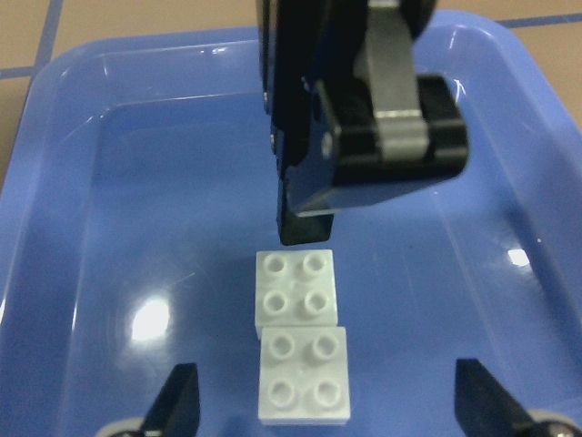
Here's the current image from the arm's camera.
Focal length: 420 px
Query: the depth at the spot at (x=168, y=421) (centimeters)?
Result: The camera is 11.2 centimeters from the spot at (x=168, y=421).
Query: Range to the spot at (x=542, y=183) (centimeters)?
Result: That's 20.3 centimeters.
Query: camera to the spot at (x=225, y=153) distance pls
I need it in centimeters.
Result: It's roughly 23.1 centimeters from the lens.
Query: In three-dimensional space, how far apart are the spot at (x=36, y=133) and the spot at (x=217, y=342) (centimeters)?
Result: About 13.2 centimeters.
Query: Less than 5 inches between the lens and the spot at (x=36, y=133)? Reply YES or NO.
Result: NO.
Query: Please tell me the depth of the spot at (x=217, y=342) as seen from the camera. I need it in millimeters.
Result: Roughly 178 millimeters from the viewpoint.
